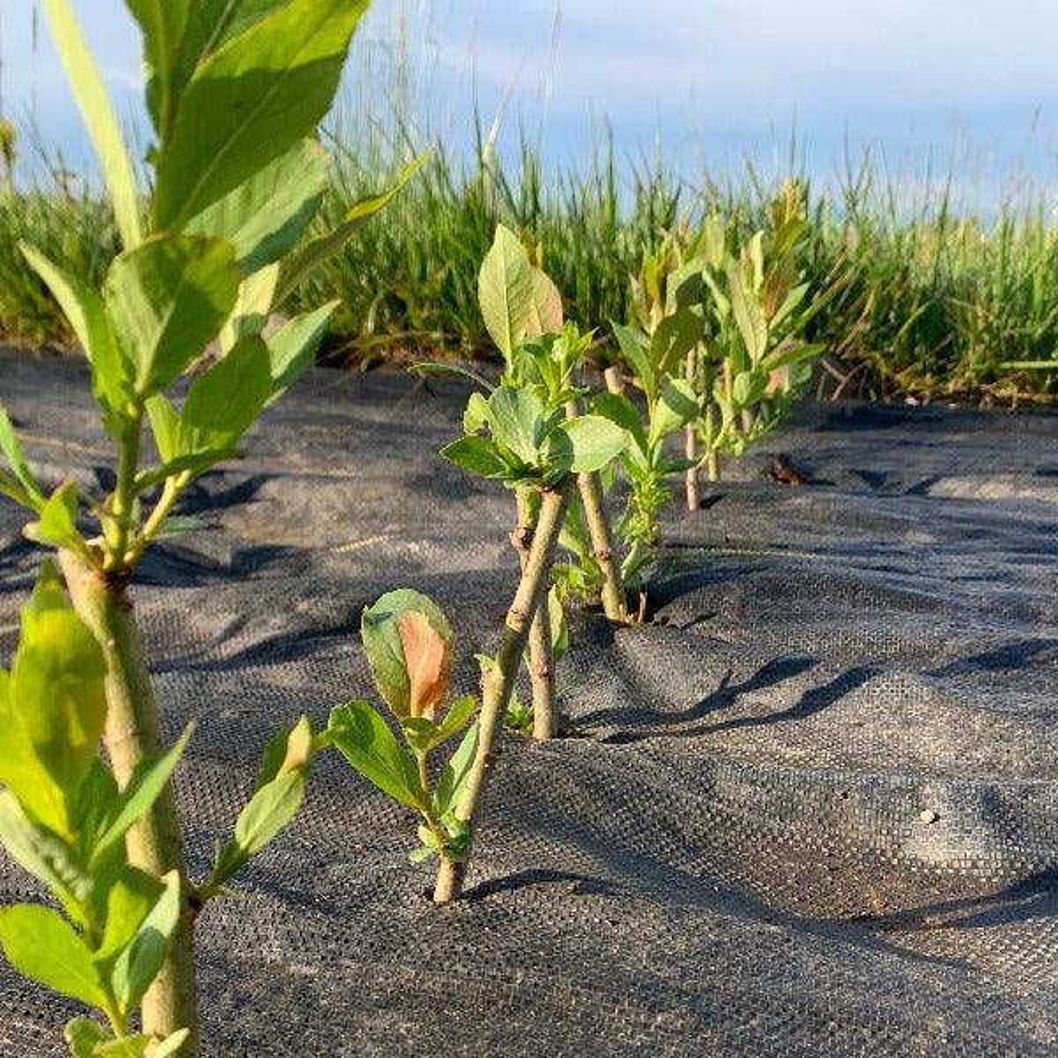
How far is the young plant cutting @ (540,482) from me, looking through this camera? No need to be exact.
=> 69cm
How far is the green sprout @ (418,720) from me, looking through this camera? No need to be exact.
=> 65cm
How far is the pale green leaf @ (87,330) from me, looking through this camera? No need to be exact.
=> 43cm
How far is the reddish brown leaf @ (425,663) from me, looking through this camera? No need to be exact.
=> 65cm
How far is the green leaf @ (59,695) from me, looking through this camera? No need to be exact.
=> 42cm
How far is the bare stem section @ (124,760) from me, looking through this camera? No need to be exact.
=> 47cm
